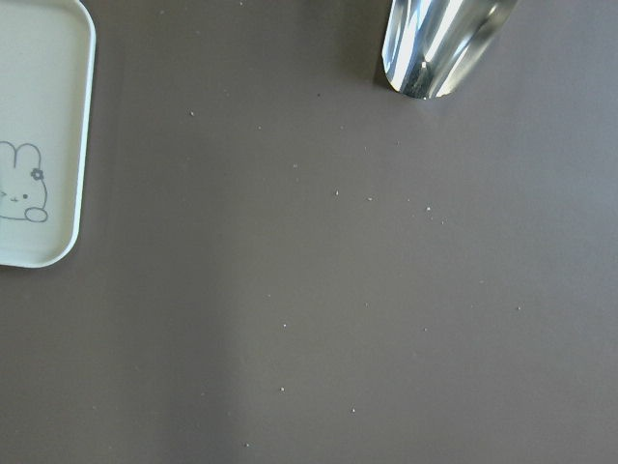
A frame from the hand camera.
Input: What depth would a depth sensor at the camera report for the point at column 549, row 414? Reply in plain English.
Output: Looks like 0.411 m.
Input: What depth would a depth sensor at the camera report for the point at column 600, row 217? Reply in plain English.
Output: Looks like 0.403 m.
Input: What depth would a depth sensor at the camera report for the point at column 547, row 77? Reply in plain English.
Output: Looks like 0.393 m.
Input: What depth would a depth sensor at the camera report for the point at column 578, row 180? Reply in plain English.
Output: Looks like 0.400 m.
Input: What depth would a depth sensor at the camera report for the point at column 123, row 43? Reply in plain English.
Output: Looks like 0.369 m.
Input: What depth would a depth sensor at the camera report for the point at column 14, row 69? Reply in plain English.
Output: Looks like 0.363 m.
